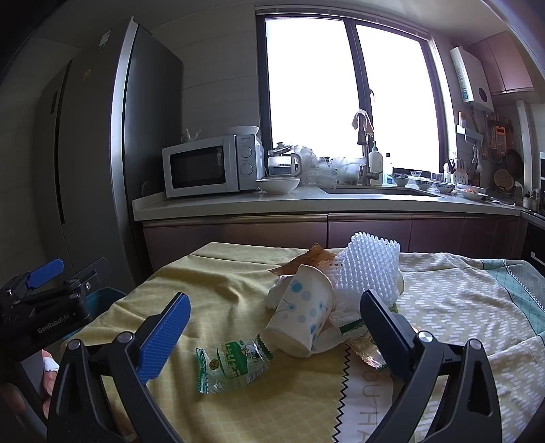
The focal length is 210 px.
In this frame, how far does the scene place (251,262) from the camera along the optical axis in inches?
17.08

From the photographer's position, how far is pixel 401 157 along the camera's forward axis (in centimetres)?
122.8

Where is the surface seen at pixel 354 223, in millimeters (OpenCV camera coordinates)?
(278, -45, 681)

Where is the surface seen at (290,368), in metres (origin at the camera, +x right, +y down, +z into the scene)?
(0.017, 0.138, 0.187)

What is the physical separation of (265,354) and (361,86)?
1.568m

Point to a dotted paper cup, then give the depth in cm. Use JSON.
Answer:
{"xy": [300, 320], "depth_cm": 18.7}

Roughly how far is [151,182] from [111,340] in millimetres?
842

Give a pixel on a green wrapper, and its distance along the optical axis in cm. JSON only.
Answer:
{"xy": [232, 363], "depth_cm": 16.9}

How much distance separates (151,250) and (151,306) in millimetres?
572

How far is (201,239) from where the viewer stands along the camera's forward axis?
730mm

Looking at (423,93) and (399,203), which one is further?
(423,93)

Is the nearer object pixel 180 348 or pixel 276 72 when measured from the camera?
pixel 180 348

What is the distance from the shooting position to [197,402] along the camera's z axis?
0.458 feet

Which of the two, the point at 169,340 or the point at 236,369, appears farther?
the point at 236,369

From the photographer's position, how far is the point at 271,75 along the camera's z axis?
110.4 cm

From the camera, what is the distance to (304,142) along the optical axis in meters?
1.237

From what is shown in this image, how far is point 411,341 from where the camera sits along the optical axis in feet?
0.201

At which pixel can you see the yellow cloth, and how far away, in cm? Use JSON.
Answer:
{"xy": [238, 283], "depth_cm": 33.8}

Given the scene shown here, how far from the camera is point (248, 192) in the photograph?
882mm

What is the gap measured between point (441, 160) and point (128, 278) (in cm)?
212.9
